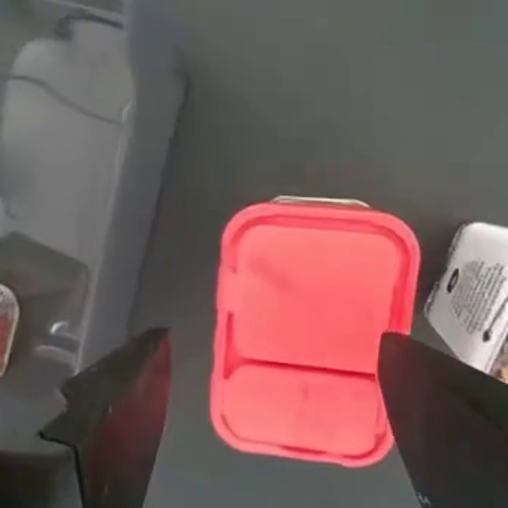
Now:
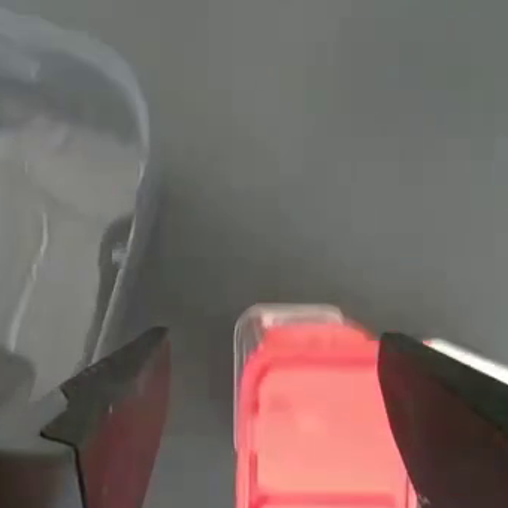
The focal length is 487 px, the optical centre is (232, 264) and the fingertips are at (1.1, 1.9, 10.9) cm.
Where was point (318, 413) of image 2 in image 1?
[302, 274]
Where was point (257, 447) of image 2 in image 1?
[235, 308]
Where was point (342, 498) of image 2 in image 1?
[321, 367]
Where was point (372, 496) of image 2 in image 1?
[352, 372]
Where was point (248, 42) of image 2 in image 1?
out of view
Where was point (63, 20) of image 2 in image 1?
out of view
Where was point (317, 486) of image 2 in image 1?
[295, 353]
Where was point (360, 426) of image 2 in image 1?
[346, 292]
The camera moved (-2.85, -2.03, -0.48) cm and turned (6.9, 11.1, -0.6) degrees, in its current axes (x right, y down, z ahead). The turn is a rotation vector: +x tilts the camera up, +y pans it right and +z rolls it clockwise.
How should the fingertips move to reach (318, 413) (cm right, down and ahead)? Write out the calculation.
In image 1: (302, 274)
Lens distortion: small
With the camera's turn undone = (302, 274) rotated by (-6.9, -11.1, 0.6) degrees = (207, 333)
Disparity in x = 207 - 318 = -111 px
Pixels from centre = 207 - 232 = -25 px
Depth = (focal length * move right - pixels from centre * move ahead) / disparity = (487 * (-2.85) - (-25) * (-0.48)) / (-111) = (-1387.95 - 12) / (-111) = -1399.95 / (-111) = 12.6 cm
Right of the camera = (x - centre x) * depth / focal length = (318 - 232) * 12.6 / 487 = 2.2 cm
Down from the camera = (y - centre y) * depth / focal length = (413 - 264) * 12.6 / 487 = 3.9 cm
Offset = (right, down, depth) - fingertips = (2.2, 3.9, 12.6) - (1.1, 1.9, 10.9) = (1.1, 2.0, 1.7) cm
Between the fingers? no
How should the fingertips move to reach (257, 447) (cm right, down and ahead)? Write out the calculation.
In image 1: (235, 308)
Lens distortion: small
With the camera's turn undone = (235, 308) rotated by (-6.9, -11.1, 0.6) degrees = (138, 369)
Disparity in x = 138 - 257 = -119 px
Pixels from centre = 138 - 232 = -94 px
Depth = (focal length * move right - pixels from centre * move ahead) / disparity = (487 * (-2.85) - (-94) * (-0.48)) / (-119) = (-1387.95 - 45.12) / (-119) = -1433.07 / (-119) = 12.0 cm
Right of the camera = (x - centre x) * depth / focal length = (257 - 232) * 12.0 / 487 = 0.6 cm
Down from the camera = (y - centre y) * depth / focal length = (447 - 264) * 12.0 / 487 = 4.5 cm
Offset = (right, down, depth) - fingertips = (0.6, 4.5, 12.0) - (1.1, 1.9, 10.9) = (-0.5, 2.6, 1.1) cm
Between the fingers? no
